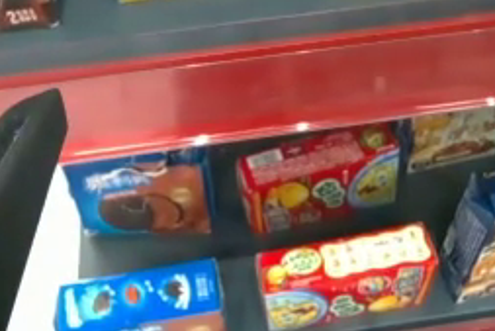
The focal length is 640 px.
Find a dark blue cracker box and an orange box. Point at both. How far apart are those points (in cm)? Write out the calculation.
Dark blue cracker box: at (141, 316), depth: about 48.7 cm
Orange box: at (333, 281), depth: about 50.3 cm
Gap across the image: about 15.0 cm
Depth gap = 50.3 - 48.7 = 1.6 cm
Straight-line distance = sqrt(gap across the image^2 + depth gap^2) = sqrt(15.0^2 + 1.6^2) = 15.1 cm
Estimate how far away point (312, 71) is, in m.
0.244
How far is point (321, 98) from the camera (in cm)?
25.1
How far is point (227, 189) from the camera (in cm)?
61.0
